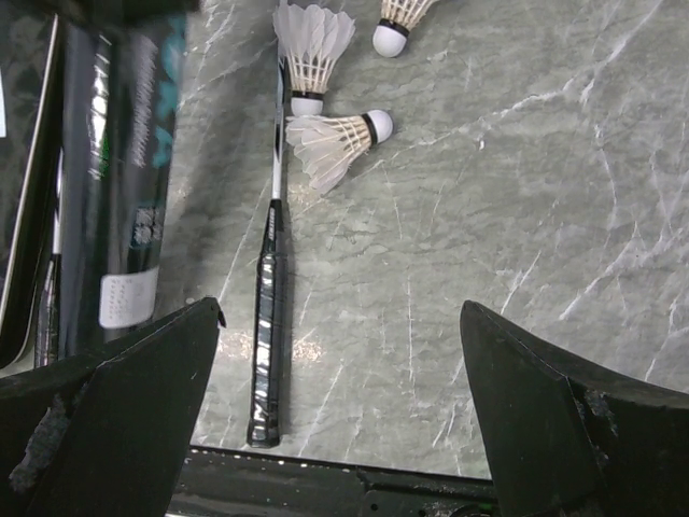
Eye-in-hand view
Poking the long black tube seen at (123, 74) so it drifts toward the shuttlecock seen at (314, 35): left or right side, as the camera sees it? left
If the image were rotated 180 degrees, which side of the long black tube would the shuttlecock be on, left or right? left
